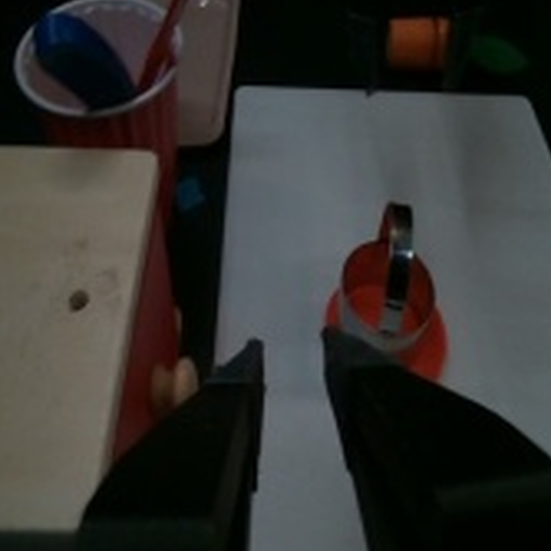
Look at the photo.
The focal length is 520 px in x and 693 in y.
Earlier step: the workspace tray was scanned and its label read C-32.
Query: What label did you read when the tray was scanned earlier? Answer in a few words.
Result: C-32
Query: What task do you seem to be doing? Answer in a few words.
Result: Reaching for a handled metal cutter
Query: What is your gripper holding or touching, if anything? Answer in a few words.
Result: Nothing, it looks empty
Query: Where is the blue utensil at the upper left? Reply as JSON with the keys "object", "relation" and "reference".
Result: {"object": "blue utensil", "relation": "in", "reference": "red cup with a white rim"}
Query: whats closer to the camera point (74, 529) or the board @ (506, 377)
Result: Point (74, 529) is in front.
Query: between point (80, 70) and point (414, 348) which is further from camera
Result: I'd go with point (414, 348).
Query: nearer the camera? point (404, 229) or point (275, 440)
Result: point (404, 229)
